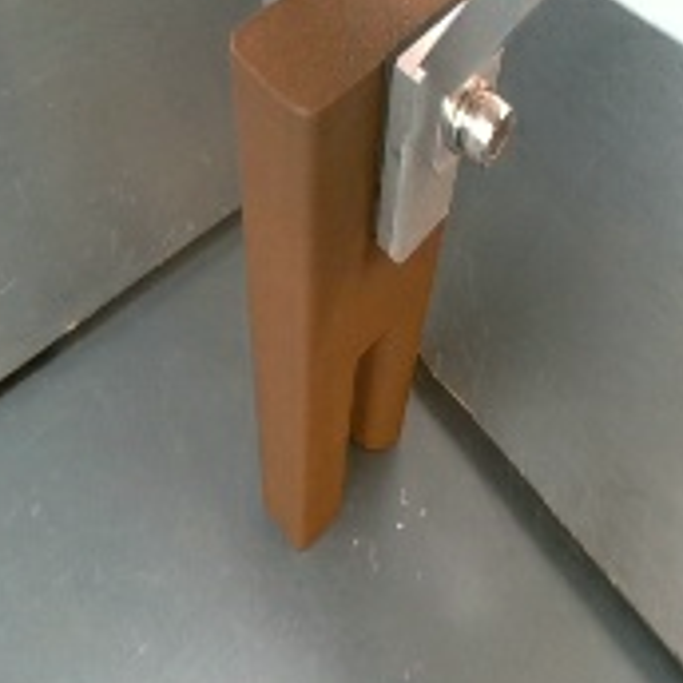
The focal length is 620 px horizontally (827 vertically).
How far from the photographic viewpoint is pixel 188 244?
0.279 metres

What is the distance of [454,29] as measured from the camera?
11.0 cm

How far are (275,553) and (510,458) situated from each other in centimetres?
9.0

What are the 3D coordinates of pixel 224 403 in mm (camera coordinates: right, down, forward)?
(-48, 19, 253)

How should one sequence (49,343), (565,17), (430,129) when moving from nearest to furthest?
(430,129) → (565,17) → (49,343)

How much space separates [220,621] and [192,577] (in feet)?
0.052

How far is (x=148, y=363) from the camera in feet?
0.851

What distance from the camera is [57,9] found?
0.794ft

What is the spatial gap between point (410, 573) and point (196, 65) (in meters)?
0.185

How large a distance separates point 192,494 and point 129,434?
33 mm

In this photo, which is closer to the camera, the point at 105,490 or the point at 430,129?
the point at 430,129

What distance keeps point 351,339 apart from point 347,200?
0.044 m

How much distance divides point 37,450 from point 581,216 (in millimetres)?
216

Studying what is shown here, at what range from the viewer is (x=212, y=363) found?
261 mm

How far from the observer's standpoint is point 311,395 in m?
0.171

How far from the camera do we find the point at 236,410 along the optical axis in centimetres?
25.1

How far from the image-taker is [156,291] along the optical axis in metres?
0.276

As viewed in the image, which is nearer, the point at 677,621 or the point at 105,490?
the point at 677,621

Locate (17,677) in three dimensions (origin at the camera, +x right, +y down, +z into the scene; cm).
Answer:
(-10.7, 8.3, 20.4)

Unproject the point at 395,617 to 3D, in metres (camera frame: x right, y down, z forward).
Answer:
(0.018, 0.071, 0.218)

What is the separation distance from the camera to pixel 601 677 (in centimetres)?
21.3

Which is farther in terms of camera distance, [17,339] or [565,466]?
[17,339]

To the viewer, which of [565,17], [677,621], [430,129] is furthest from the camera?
[565,17]
